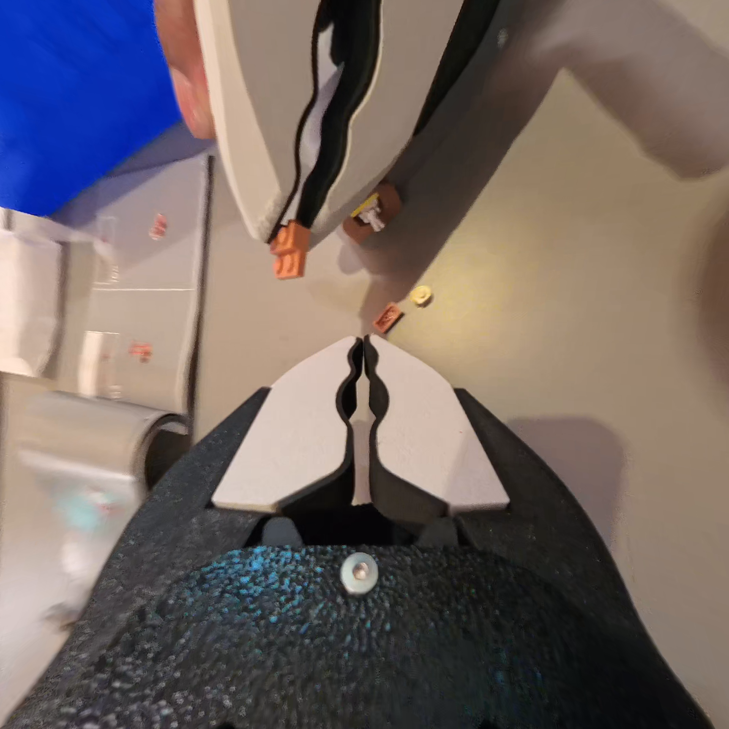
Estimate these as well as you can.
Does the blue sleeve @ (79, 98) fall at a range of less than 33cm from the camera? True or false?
True.
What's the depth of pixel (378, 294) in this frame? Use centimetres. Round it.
About 17cm from the camera.
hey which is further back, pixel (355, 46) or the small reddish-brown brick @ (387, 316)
The more distant is the small reddish-brown brick @ (387, 316).
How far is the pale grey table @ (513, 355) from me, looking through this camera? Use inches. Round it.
About 6in from the camera.
